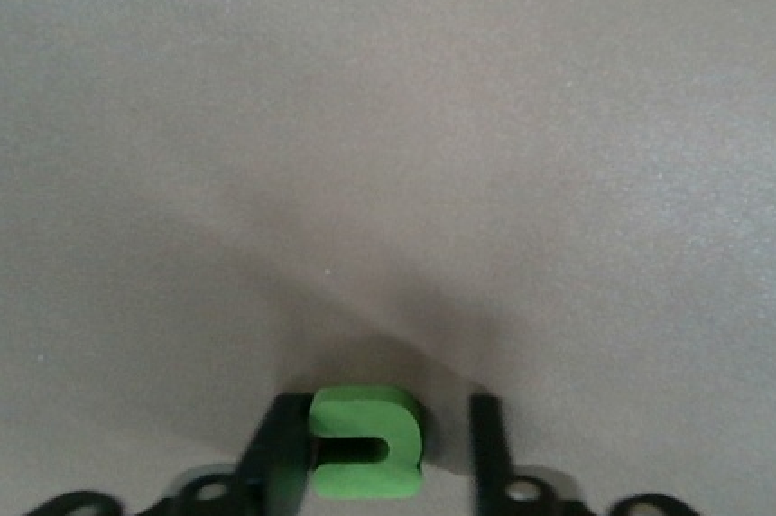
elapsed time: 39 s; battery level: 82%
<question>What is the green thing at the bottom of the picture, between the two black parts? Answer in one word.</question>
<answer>Letter</answer>
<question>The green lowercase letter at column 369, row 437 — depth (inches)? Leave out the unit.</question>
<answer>6.0</answer>
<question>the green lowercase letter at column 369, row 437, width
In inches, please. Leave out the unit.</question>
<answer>1.0</answer>
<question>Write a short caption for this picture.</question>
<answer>Green toy letter between black gripper jaws</answer>
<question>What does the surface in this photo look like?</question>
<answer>Plain, smooth and greyish-beige</answer>
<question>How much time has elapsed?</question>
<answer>39 seconds have elapsed.</answer>
